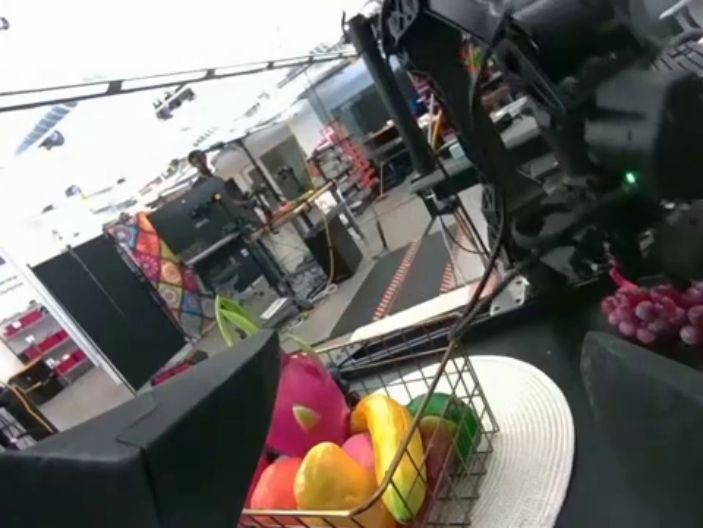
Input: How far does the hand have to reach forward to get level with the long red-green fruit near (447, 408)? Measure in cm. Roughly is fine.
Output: 26 centimetres
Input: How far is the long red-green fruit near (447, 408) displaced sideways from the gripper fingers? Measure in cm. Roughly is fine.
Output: right by 4 centimetres
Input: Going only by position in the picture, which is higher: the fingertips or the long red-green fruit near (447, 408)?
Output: the fingertips
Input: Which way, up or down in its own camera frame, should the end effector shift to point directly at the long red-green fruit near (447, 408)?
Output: down
